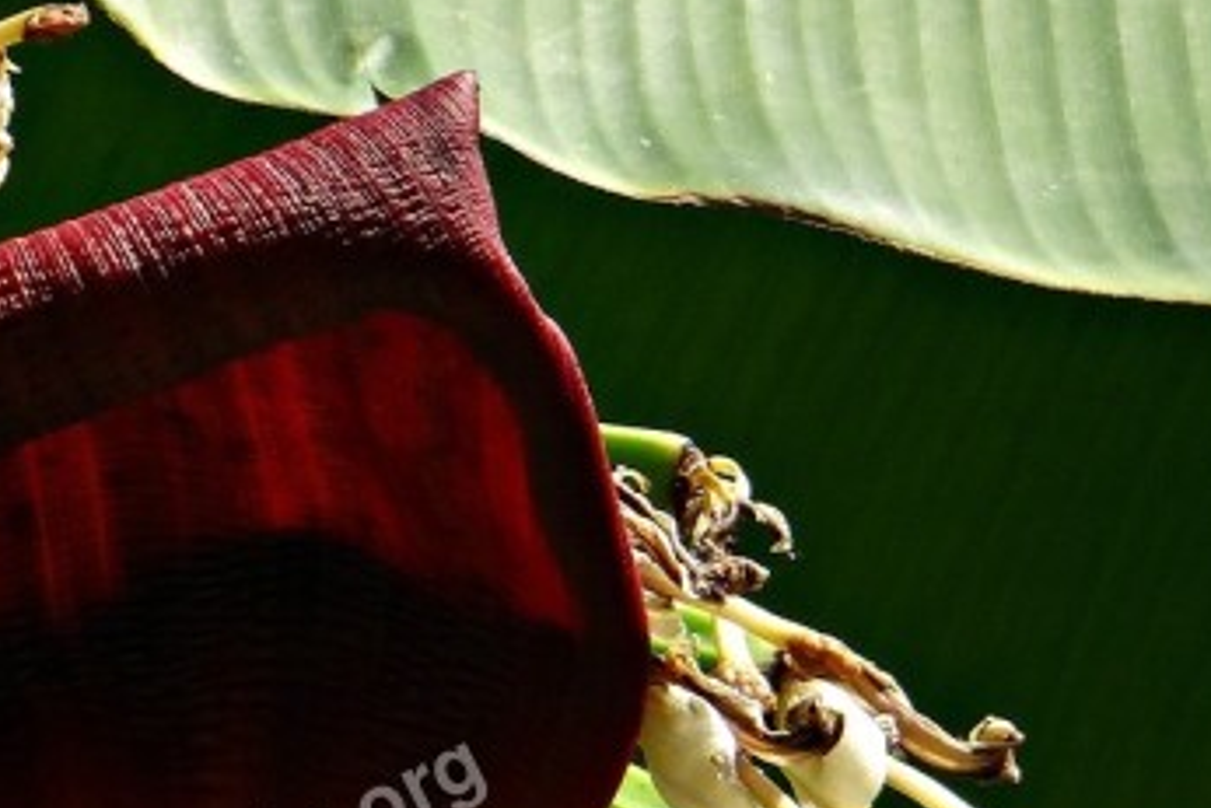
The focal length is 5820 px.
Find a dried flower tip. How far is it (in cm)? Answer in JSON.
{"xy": [880, 697], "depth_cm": 83.8}
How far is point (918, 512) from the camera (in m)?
1.073
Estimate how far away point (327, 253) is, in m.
0.740
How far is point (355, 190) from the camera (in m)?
0.737
